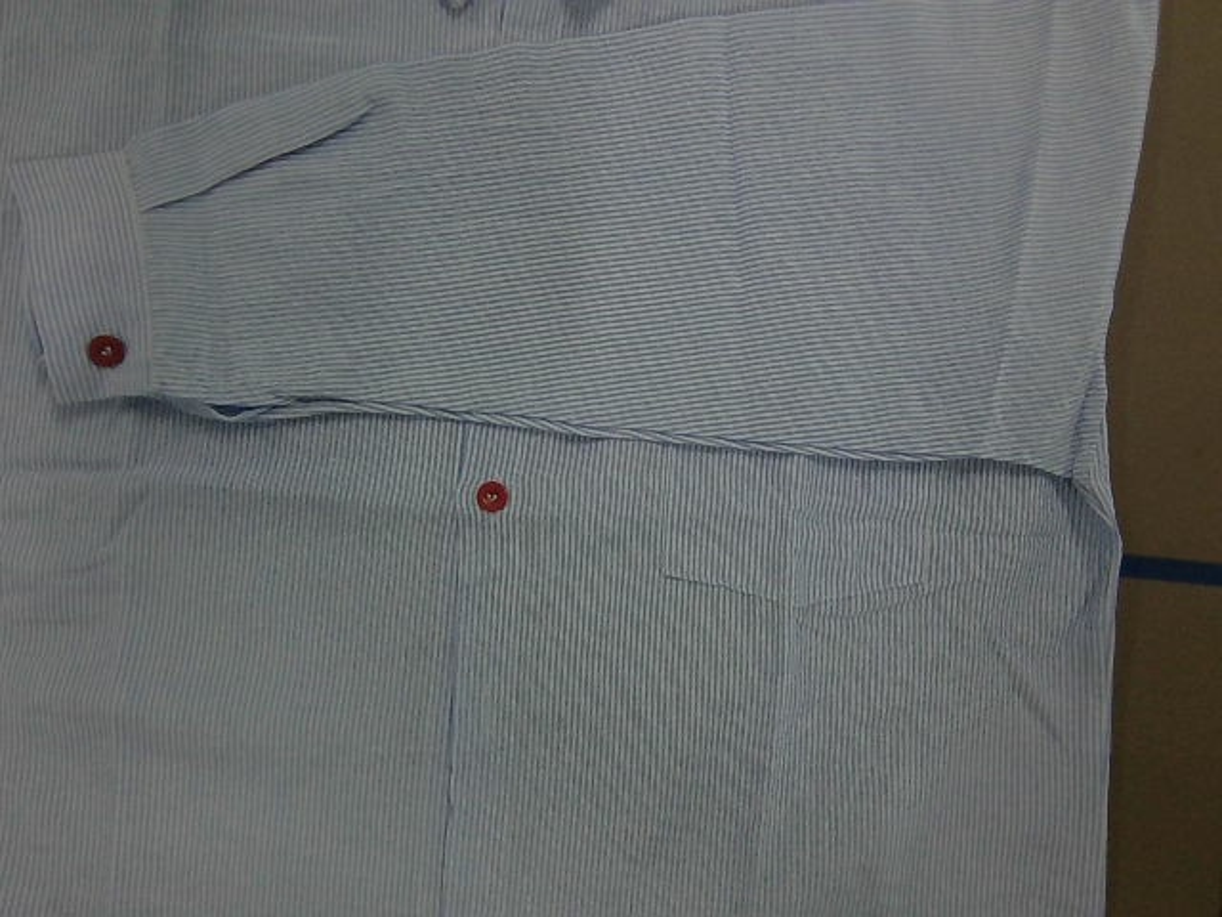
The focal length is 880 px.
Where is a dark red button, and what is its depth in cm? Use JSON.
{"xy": [107, 352], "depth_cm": 35.9}
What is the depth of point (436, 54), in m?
0.371
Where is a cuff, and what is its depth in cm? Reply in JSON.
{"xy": [83, 266], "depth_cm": 36.1}
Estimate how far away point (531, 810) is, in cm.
36.2
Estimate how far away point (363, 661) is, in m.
0.362
